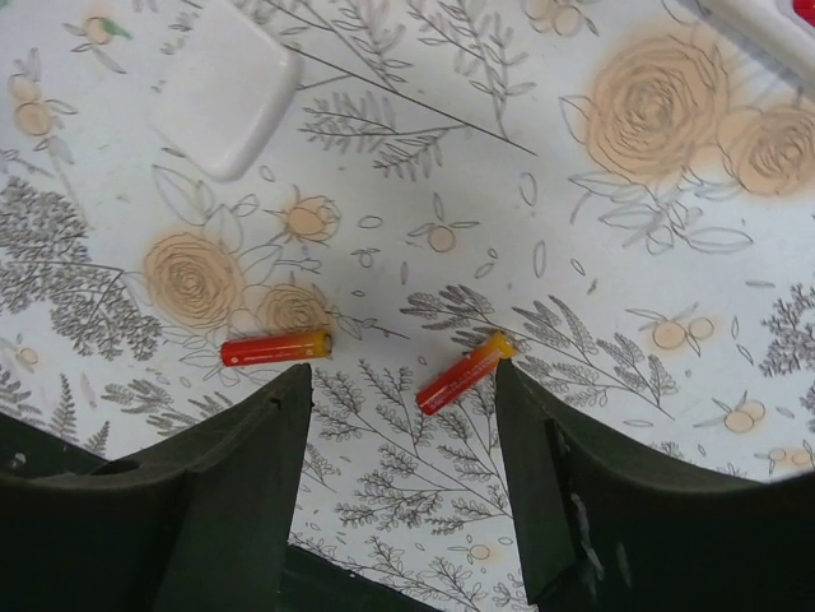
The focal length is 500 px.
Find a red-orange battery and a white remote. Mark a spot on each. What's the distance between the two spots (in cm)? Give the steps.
Red-orange battery: at (312, 344), depth ≈ 18.7 cm
White remote: at (779, 26), depth ≈ 12.9 cm
Offset in the image plane ≈ 15.8 cm
Depth offset = 18.7 - 12.9 = 5.8 cm
Straight-line distance = √(offset in the image plane² + depth offset²) = √(15.8² + 5.8²) = 16.8 cm
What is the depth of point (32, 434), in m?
0.237
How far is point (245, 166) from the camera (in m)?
0.173
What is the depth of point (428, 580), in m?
0.241
